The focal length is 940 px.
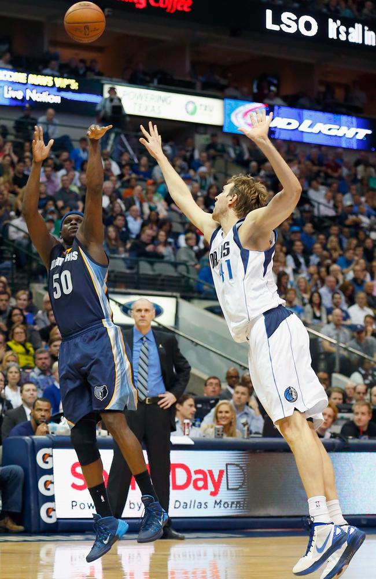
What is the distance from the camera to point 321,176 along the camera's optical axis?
25.6 metres

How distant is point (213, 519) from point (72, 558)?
9.83ft

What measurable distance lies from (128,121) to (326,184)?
18.4 ft

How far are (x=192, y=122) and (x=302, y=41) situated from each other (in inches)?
137

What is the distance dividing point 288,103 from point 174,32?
397cm

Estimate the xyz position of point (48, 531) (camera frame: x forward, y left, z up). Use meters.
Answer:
(9.06, 1.34, -2.33)

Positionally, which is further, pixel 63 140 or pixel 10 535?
pixel 63 140

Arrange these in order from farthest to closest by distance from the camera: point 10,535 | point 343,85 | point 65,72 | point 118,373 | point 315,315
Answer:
point 343,85 → point 65,72 → point 315,315 → point 10,535 → point 118,373

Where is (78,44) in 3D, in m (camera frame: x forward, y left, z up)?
(29.55, 3.44, 7.69)

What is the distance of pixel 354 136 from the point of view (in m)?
26.8

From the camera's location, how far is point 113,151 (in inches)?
832

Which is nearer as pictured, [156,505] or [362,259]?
[156,505]

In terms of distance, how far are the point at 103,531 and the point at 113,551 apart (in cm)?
144

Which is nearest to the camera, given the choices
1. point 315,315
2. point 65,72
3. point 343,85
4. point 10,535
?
point 10,535

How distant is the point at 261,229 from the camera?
5.80 meters

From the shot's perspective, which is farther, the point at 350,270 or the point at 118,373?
the point at 350,270

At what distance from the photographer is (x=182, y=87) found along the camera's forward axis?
25.1 metres

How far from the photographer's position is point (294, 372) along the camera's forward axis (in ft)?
18.8

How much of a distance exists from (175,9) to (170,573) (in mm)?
17208

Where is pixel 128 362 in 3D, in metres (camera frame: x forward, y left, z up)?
(6.59, 0.41, -0.51)

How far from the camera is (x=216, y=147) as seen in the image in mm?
24469

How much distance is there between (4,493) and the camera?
9070mm

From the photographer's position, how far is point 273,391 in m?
5.70
